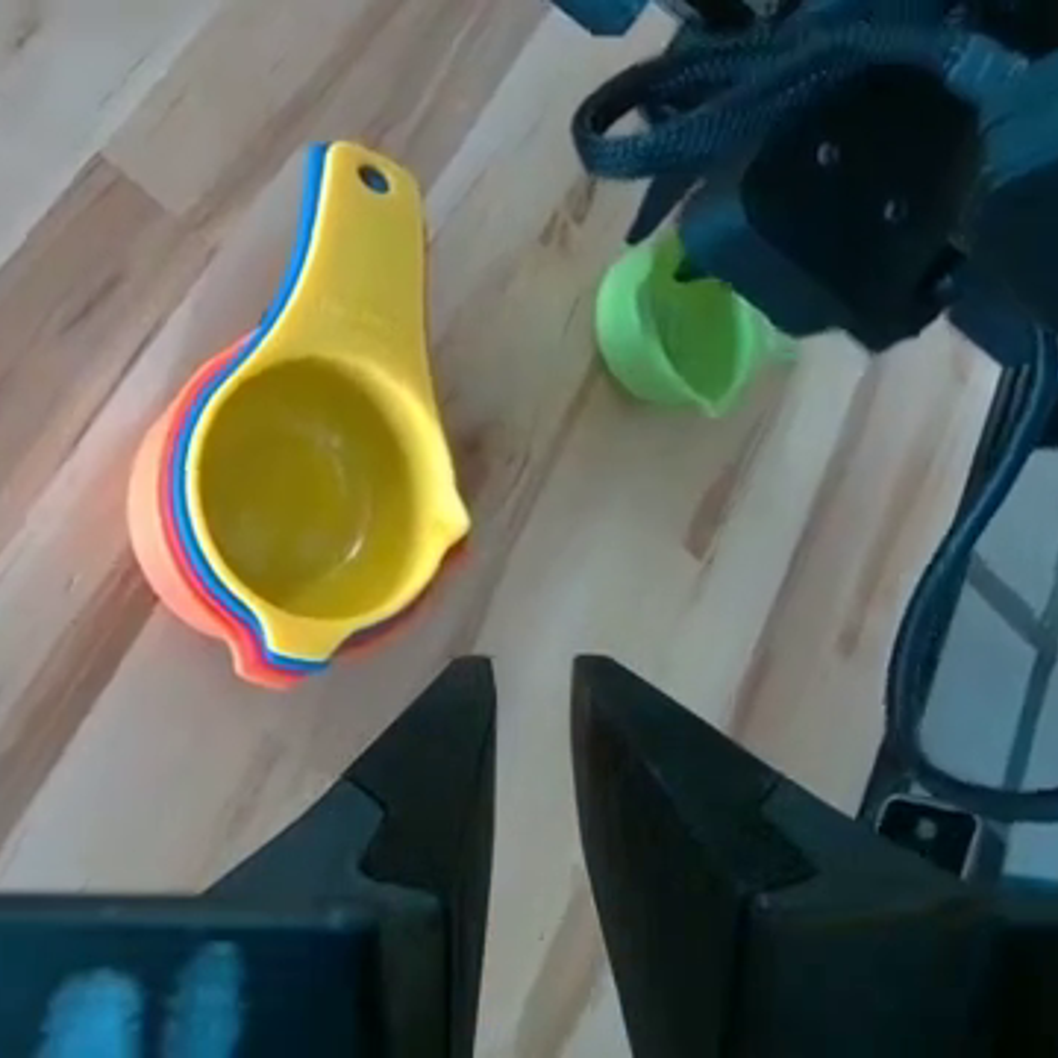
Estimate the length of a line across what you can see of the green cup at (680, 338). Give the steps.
Real size: about 6.9 cm
Endpoints: (610, 268), (737, 394)
Apparent size = sqrt((737 - 610)^2 + (394 - 268)^2) = 179 px
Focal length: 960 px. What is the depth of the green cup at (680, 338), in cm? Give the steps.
Depth = focal length * real size / apparent size = 960 * 6.9 / 179 = 37.0 cm
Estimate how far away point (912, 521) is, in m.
0.472
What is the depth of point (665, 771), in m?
0.076
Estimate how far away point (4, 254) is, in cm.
26.4
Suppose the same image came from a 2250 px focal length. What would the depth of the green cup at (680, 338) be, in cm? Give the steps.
Depth = focal length * real size / apparent size = 2250 * 6.9 / 179 = 86.7 cm
